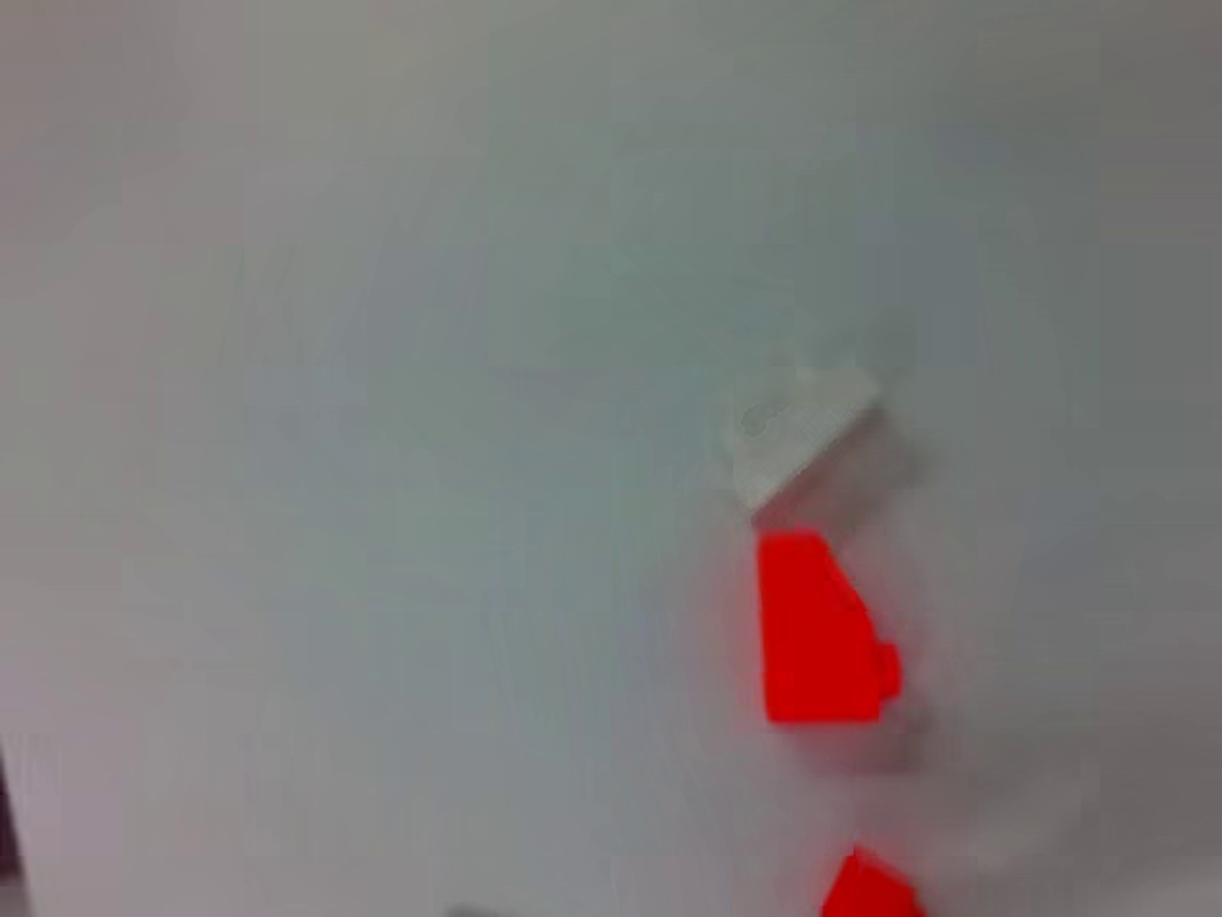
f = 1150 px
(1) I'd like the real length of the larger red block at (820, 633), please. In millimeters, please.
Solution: around 32 mm
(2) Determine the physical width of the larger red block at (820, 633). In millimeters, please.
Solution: roughly 20 mm
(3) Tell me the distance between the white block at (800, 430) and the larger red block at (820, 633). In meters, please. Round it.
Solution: Close to 0.04 m.
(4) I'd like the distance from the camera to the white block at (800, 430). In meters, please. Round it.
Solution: Around 0.21 m.
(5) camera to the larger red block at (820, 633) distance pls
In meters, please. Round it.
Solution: 0.21 m from the camera.
